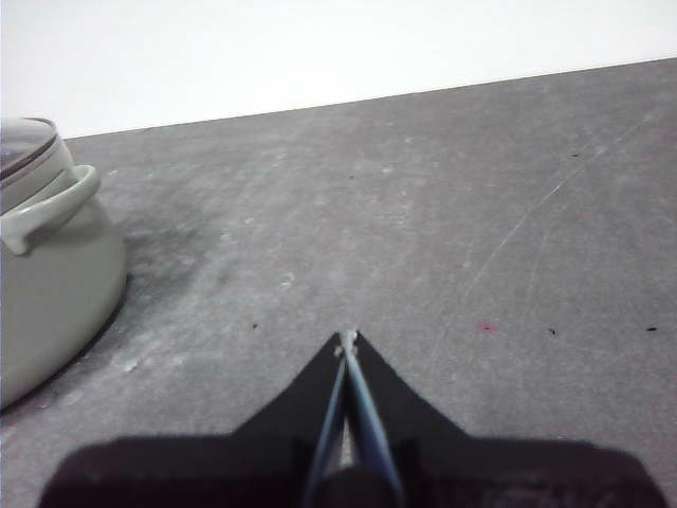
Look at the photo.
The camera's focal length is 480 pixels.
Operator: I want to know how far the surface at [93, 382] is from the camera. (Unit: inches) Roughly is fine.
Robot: ~13 in
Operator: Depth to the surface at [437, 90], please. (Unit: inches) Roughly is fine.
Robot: ~29 in
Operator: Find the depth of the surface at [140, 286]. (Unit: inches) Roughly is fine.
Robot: ~16 in
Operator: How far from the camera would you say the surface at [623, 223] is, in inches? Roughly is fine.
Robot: ~14 in
